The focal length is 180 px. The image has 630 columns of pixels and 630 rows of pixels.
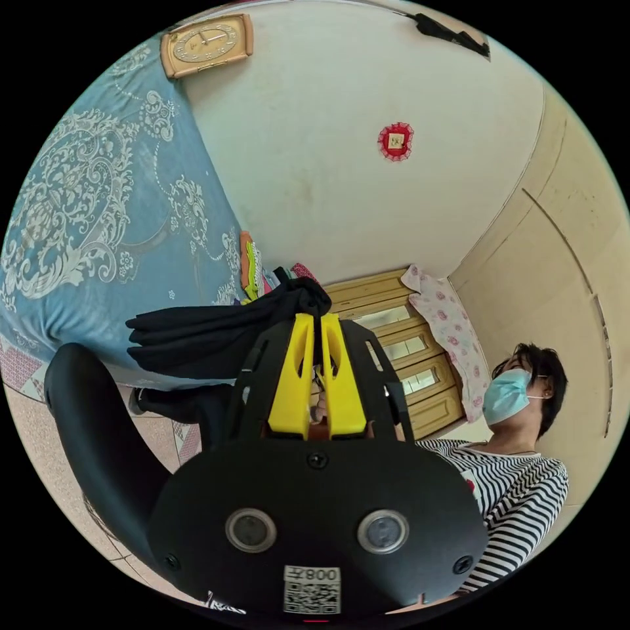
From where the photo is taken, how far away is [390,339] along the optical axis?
6.182ft

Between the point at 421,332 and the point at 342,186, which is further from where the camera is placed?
the point at 421,332

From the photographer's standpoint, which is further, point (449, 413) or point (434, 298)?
point (434, 298)

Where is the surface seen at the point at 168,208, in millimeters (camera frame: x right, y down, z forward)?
(-460, -344, 391)

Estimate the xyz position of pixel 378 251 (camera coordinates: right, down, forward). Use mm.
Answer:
(653, -728, 1808)

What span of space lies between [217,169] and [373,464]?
1261 millimetres

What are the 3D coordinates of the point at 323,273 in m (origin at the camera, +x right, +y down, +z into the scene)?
(0.072, -0.501, 1.973)

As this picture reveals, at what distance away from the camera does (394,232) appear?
1586 mm

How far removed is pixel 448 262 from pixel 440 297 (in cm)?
84.2

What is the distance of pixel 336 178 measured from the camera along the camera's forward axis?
1.003m

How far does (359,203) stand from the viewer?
1223 millimetres

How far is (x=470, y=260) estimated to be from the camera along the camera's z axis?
219.6 cm

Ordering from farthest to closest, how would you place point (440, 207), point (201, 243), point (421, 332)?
point (421, 332), point (440, 207), point (201, 243)

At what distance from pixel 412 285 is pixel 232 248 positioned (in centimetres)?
196.7

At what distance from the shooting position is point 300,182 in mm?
979

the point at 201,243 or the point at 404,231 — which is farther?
the point at 404,231

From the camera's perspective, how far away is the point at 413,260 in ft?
6.845

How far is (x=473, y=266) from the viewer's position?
2.173 metres

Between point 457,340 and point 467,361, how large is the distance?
0.881 feet

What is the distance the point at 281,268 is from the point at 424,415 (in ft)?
6.575

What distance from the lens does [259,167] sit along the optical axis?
81.2 cm

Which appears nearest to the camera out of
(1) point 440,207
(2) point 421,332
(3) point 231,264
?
(3) point 231,264

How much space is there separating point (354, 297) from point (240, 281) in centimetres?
135.7
